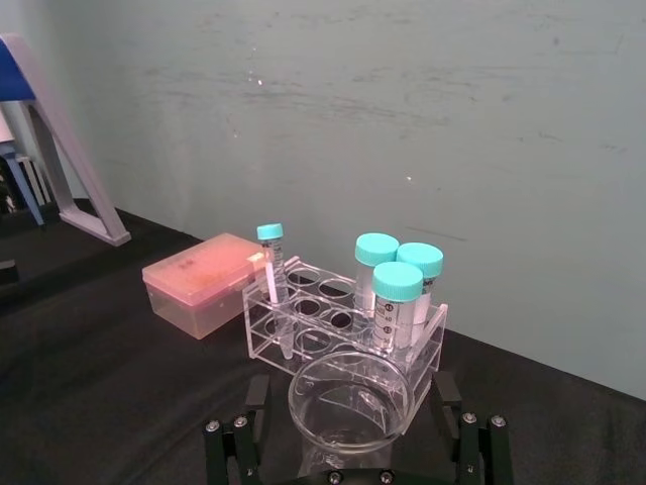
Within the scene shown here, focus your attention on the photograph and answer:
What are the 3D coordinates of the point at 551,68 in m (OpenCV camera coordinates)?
(0.300, -0.229, 0.515)

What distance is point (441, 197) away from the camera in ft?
2.190

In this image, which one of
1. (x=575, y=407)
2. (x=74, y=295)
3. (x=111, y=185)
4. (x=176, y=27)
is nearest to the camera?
(x=575, y=407)

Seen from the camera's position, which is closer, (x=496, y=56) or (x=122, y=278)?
(x=122, y=278)

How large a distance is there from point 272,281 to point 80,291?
283 millimetres

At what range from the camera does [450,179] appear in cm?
64.8

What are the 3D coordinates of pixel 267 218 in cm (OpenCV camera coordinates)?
(-12.6, -5.7, 93.0)

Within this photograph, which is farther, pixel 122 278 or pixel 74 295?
pixel 122 278

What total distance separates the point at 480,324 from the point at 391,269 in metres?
0.517

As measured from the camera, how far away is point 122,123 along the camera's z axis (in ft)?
3.653

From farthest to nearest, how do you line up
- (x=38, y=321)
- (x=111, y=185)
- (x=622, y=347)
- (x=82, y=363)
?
(x=111, y=185), (x=622, y=347), (x=38, y=321), (x=82, y=363)

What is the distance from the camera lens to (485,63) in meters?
0.555

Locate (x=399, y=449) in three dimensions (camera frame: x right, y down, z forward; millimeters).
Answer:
(58, 155, 298)

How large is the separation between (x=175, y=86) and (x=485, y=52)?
0.698m

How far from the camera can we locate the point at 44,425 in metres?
0.316

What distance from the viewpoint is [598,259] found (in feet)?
1.873

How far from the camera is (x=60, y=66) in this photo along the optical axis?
3.881ft

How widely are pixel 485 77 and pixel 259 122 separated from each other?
17.70 inches

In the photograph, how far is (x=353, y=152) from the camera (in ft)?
2.398

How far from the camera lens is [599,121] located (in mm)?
510

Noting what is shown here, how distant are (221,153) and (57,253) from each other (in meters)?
0.456

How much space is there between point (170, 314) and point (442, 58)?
20.21 inches
